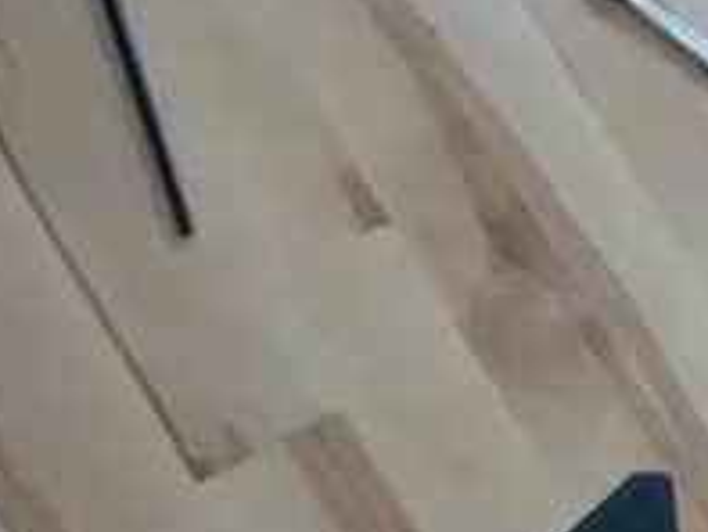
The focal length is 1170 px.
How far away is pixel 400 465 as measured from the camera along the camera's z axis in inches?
13.21

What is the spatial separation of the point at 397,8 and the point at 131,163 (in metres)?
0.10

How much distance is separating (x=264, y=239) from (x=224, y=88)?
0.162 feet

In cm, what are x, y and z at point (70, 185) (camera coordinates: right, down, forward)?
(-7.3, -2.1, 34.8)

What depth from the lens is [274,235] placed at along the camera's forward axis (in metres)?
0.35

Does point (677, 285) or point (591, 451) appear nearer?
point (591, 451)

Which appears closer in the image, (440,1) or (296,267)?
(296,267)

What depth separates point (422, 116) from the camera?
1.261 feet

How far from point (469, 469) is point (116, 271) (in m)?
0.11

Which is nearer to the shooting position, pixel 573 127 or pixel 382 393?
pixel 382 393

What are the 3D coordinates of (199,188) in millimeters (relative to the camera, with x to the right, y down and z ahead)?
(-41, -22, 356)

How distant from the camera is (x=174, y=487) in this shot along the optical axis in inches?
12.59

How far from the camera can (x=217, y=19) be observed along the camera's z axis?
1.248ft

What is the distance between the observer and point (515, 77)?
0.40 m

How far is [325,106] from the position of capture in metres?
0.38

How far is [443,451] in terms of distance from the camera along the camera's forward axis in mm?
340

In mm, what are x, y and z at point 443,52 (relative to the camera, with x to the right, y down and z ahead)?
(31, -71, 397)

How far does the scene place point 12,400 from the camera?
32.1 centimetres

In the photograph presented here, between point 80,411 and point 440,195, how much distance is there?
12.3 cm

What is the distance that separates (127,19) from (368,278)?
10.2cm

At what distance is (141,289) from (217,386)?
0.03m
